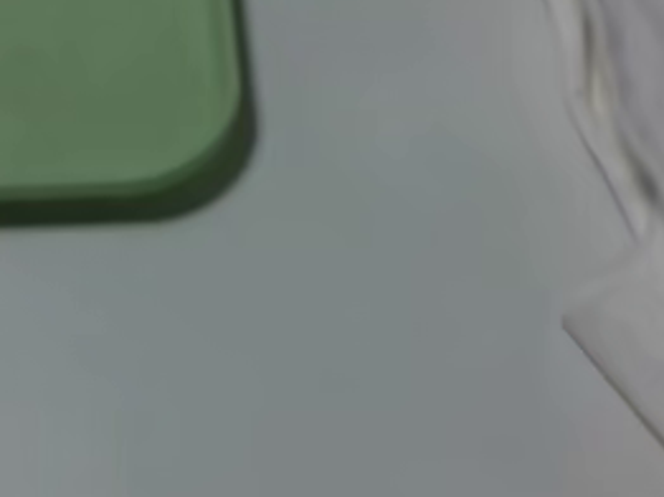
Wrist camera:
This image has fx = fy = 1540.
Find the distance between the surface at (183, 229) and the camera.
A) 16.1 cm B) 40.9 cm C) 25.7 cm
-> B
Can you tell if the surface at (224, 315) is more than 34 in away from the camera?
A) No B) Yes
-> A
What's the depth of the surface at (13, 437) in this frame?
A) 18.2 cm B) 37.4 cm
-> B
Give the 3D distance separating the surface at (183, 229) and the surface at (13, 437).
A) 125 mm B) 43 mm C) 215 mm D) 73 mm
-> D
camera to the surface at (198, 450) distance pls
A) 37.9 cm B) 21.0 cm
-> A
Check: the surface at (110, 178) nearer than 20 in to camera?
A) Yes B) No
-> A
